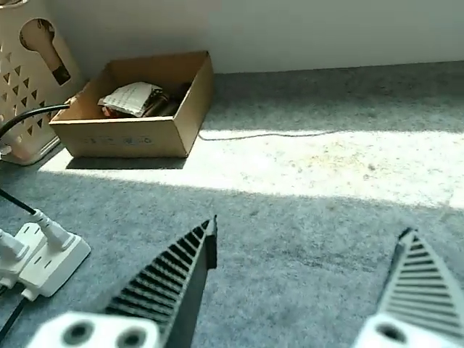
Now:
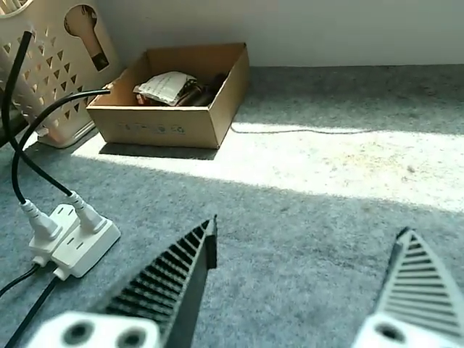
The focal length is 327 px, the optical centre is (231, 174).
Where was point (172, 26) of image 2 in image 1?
[135, 36]
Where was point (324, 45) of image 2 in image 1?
[285, 50]
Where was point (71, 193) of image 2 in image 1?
[35, 212]
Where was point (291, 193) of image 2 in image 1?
[260, 197]
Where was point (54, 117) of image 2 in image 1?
[16, 134]
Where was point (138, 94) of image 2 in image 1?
[104, 107]
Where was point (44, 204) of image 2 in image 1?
[10, 223]
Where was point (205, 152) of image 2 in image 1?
[174, 161]
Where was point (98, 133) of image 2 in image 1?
[64, 148]
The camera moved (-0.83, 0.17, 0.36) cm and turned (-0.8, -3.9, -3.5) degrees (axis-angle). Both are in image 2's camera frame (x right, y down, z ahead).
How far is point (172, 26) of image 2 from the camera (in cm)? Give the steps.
Match in image 1: (135, 36)
Lens distortion: small
Corrected for the turn = (135, 36) rotated by (0.8, 3.9, 3.5) degrees = (167, 28)
Shift in x = 167 − 172 = -5 px, too small to triangulate
Estimated depth ≈ 46.7 cm
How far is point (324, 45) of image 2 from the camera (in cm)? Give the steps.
Match in image 1: (285, 50)
Lens distortion: small
Corrected for the turn = (285, 50) rotated by (0.8, 3.9, 3.5) degrees = (316, 47)
Shift in x = 316 − 324 = -8 px, too small to triangulate
Estimated depth ≈ 41.8 cm
